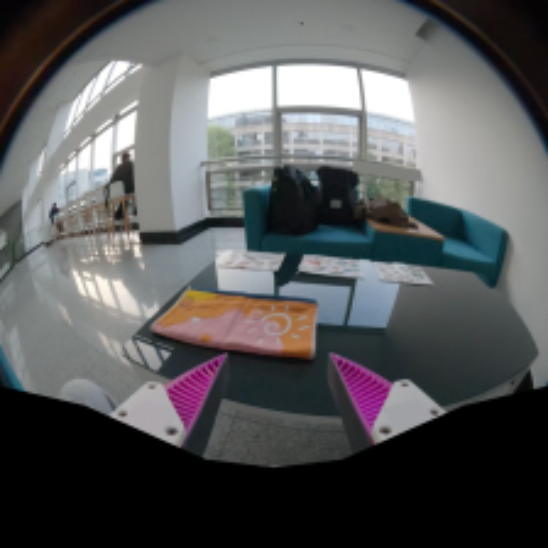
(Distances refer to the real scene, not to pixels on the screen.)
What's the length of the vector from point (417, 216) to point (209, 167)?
Approximately 10 feet
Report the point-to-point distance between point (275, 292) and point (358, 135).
Approximately 10 feet
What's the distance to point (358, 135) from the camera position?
Approximately 8 feet
